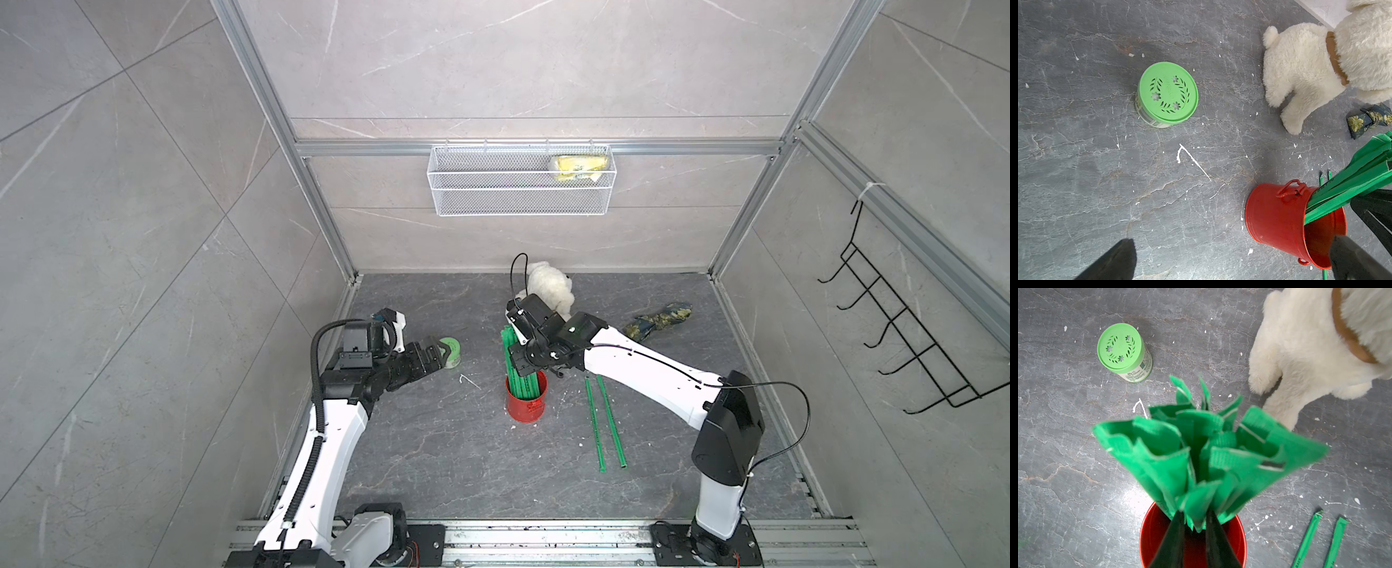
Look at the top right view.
### The red storage container @ x=1278, y=220 is on the left or the right of the end effector?
Right

### how much further forward from the gripper tips to the red storage container @ x=1278, y=220
13.1 centimetres

### How far sideways must you move the gripper to be aligned with the green-lidded jar @ x=1168, y=93?
7.5 centimetres to the left

### Does the hand have to go higher or lower in its camera image to point at the green-lidded jar @ x=1168, y=93?
Up

### If I want the jaws centered on the white plush dog @ x=1338, y=61 vertically in the wrist view, how far up or down do I go?
4.1 centimetres up

